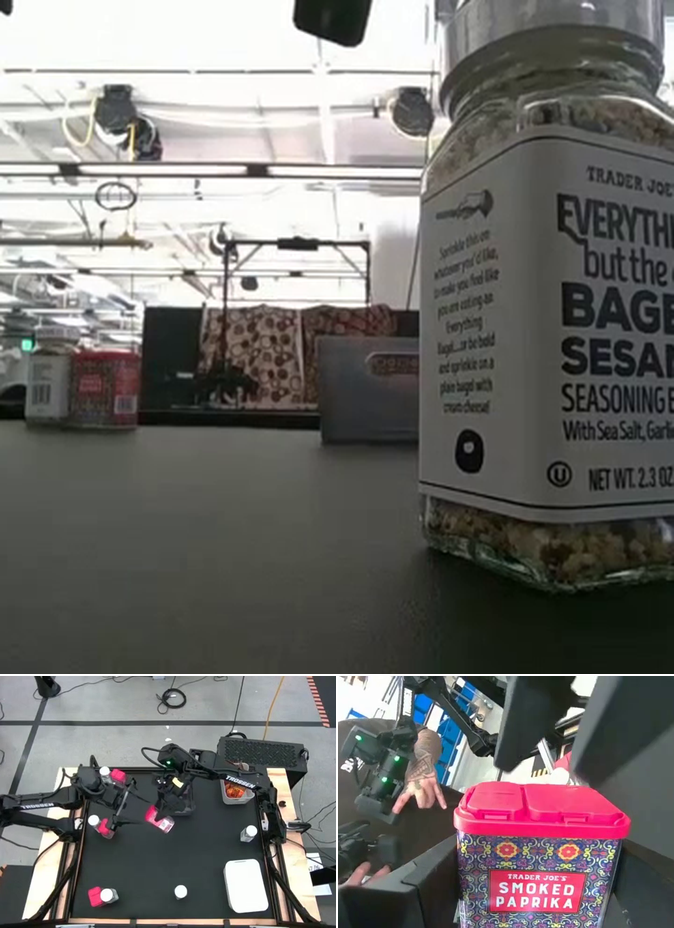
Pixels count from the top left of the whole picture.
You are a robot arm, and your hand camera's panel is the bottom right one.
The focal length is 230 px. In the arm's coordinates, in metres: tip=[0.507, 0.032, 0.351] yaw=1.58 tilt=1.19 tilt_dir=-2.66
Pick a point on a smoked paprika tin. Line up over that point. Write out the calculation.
Smoked paprika tin: at (541, 861)
Spot straight below the gripper: (539, 841)
Gap right in the picture ≈ 0.014 m
Gap up in the picture ≈ -0.018 m
Picture right, in the arm's axes = (cos(yaw), sin(yaw)) = (cos(1.58), sin(1.58)) = (-0.009, 1.000)
Picture up, in the arm's axes = (-sin(yaw), cos(yaw)) = (-1.000, -0.009)
Move = gap right × picture right + gap up × picture up = 0.014 × (-0.009, 1.000) + (-0.018) × (-1.000, -0.009) = (0.018, 0.014) m
New position = tip + move = (0.507, 0.032) + (0.018, 0.014) = (0.525, 0.046) m
Length of the move = √(0.018² + 0.014²) = 0.023 m
Already lined up (within 0.02 m)? 0.023 ≥ 0.02, so no
